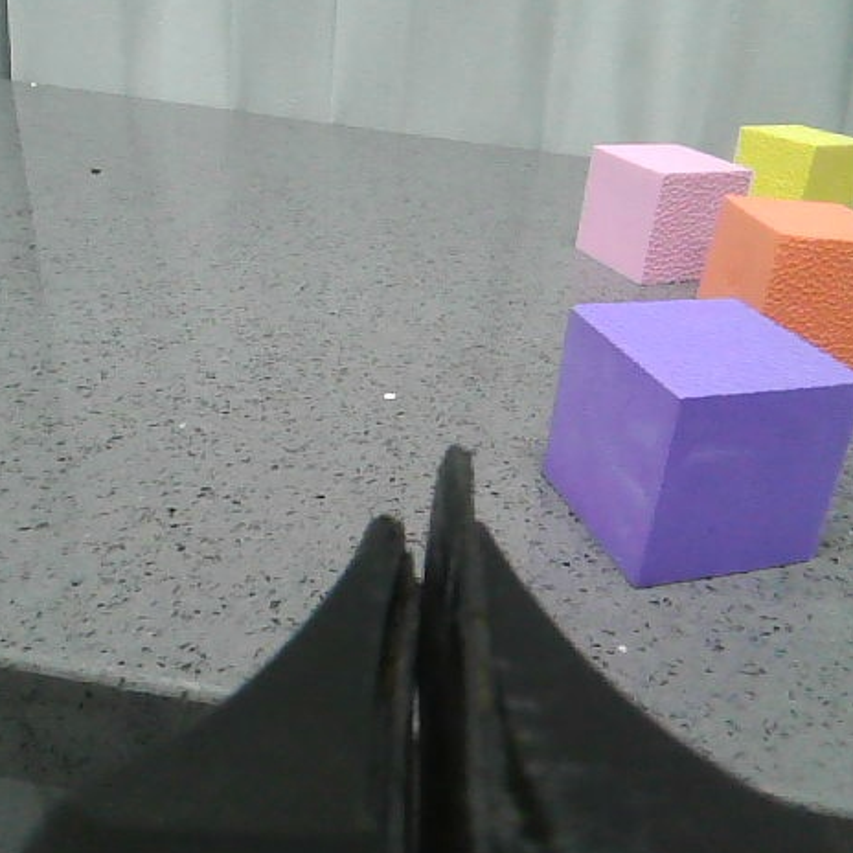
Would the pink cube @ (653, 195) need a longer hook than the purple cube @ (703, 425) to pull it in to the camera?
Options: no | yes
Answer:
yes
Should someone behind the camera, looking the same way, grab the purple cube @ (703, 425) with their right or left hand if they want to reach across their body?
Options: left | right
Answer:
left
